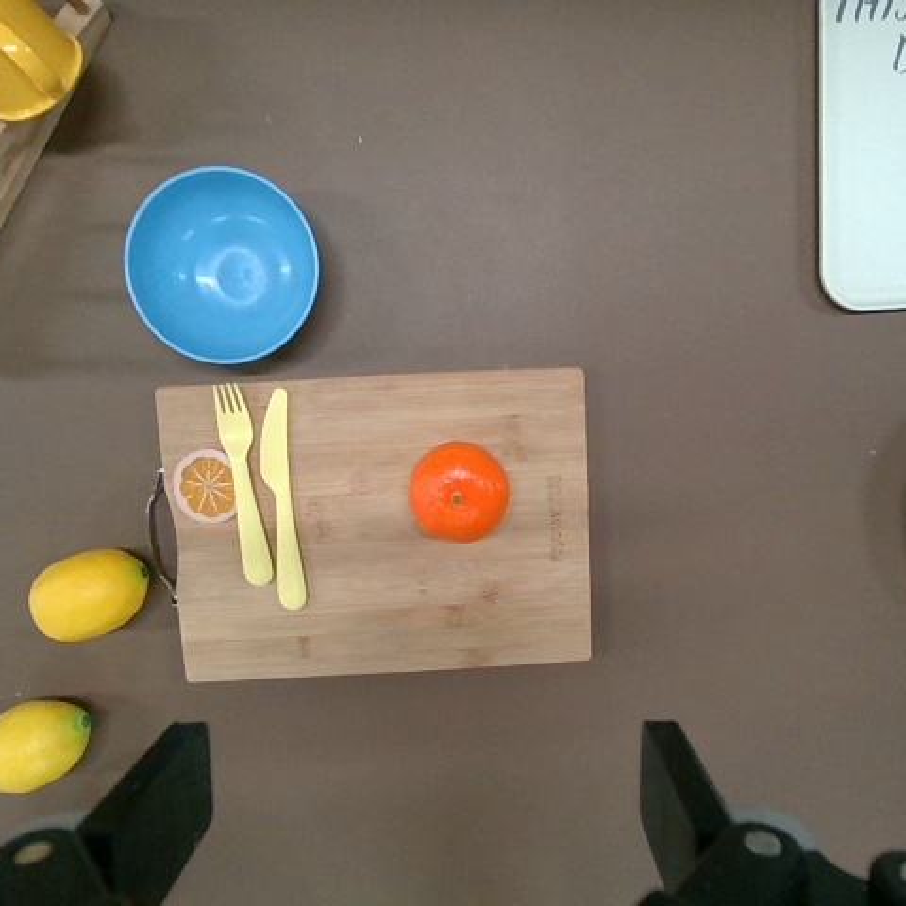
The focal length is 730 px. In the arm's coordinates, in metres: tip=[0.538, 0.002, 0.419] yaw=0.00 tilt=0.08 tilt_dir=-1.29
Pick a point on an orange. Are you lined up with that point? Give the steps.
Orange: pixel (457, 482)
Where the gripper would land: (448, 467)
Error right in the image ≈ 0.006 m
Error up in the image ≈ -0.011 m
Image right, in the arm's axes = (cos(yaw), sin(yaw)) = (cos(0.00), sin(0.00)) = (1.000, 0.000)
Image up, in the arm's axes = (-sin(yaw), cos(yaw)) = (0.000, 1.000)
Move = error right * image right + error up * image up = 0.006 * (1.000, 0.000) + (-0.011) * (0.000, 1.000) = (0.006, -0.011) m
Goal = tip + move = (0.538, 0.002) + (0.006, -0.011) = (0.544, -0.009) m
Distance to move = sqrt(0.006^2 + (-0.011)^2) = 0.013 m
Lined up (within 0.02 m)? 0.013 < 0.02, so yes
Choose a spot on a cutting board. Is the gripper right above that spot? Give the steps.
Cutting board: pixel (402, 599)
Where the gripper would land: (448, 467)
Error right in the image ≈ -0.039 m
Error up in the image ≈ -0.114 m
Image right, in the arm's axes = (cos(yaw), sin(yaw)) = (cos(0.00), sin(0.00)) = (1.000, 0.000)
Image up, in the arm's axes = (-sin(yaw), cos(yaw)) = (0.000, 1.000)
Move = error right * image right + error up * image up = -0.039 * (1.000, 0.000) + (-0.114) * (0.000, 1.000) = (-0.039, -0.114) m
Goal = tip + move = (0.538, 0.002) + (-0.039, -0.114) = (0.499, -0.112) m
Distance to move = sqrt((-0.039)^2 + (-0.114)^2) = 0.120 m
Lined up (within 0.02 m)? 0.120 >= 0.02, so no
